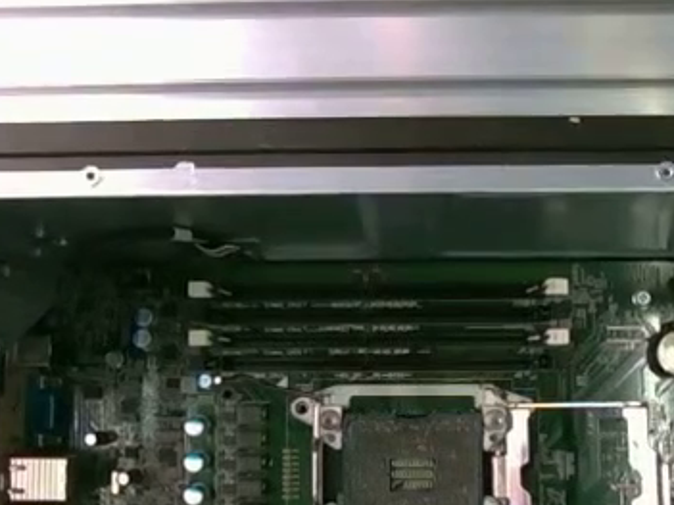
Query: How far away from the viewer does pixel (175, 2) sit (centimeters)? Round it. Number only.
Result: 38
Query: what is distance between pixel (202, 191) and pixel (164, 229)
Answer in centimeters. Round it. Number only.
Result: 10
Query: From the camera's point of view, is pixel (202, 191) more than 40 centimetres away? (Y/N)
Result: N
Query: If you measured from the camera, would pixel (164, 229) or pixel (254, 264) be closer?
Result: pixel (164, 229)
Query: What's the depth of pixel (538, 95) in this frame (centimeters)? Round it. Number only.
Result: 35
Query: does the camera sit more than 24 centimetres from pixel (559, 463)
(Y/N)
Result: Y
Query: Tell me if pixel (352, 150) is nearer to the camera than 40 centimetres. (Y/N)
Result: Y
